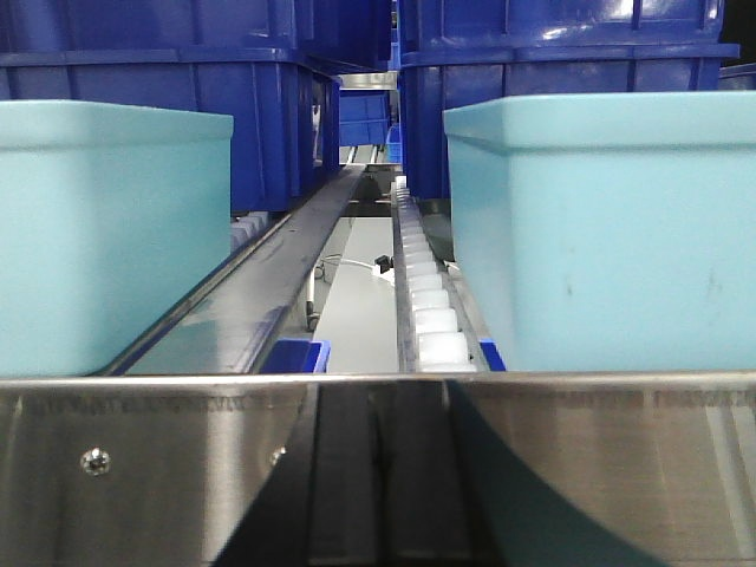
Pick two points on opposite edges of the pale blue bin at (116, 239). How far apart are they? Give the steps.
True size ≈ 10.6 cm
Edge pixels: (116, 105), (116, 354)
Size in the image = 354 - 105 = 249 px
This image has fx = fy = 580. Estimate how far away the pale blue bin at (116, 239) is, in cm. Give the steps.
Distance = focal length × true size / size in the image = 580 × 10.6 / 249 = 24.7 cm
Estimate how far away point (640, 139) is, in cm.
20.3
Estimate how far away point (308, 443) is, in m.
0.093
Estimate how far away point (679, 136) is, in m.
0.206
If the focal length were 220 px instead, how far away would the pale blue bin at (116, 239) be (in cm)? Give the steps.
Distance = focal length × true size / size in the image = 220 × 10.6 / 249 = 9.4 cm
